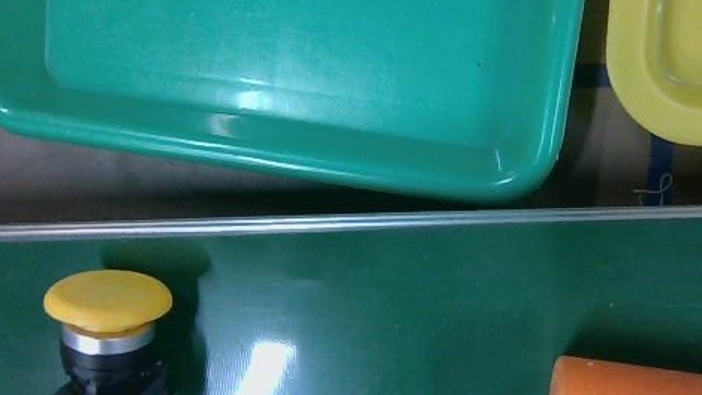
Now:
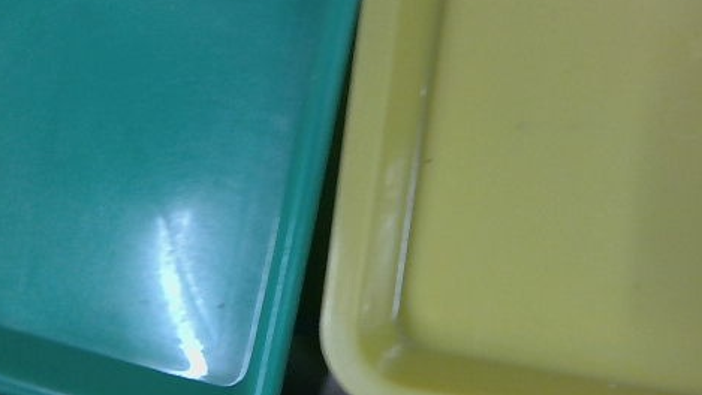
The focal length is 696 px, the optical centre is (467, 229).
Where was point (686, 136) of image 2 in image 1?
out of view
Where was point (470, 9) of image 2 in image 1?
out of view
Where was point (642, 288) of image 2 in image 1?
out of view
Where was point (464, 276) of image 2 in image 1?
out of view
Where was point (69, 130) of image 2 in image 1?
out of view
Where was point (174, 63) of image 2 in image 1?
out of view
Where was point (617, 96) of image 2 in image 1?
out of view
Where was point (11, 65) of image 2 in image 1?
out of view
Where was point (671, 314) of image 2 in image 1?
out of view
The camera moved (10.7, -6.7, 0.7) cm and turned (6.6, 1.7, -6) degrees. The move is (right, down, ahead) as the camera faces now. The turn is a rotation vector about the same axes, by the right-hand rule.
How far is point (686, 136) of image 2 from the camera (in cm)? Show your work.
Match in image 1: out of view, so can't triangulate
Estimated depth ≈ 28.1 cm
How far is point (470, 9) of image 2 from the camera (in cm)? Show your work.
Match in image 1: out of view, so can't triangulate
Estimated depth ≈ 28.2 cm
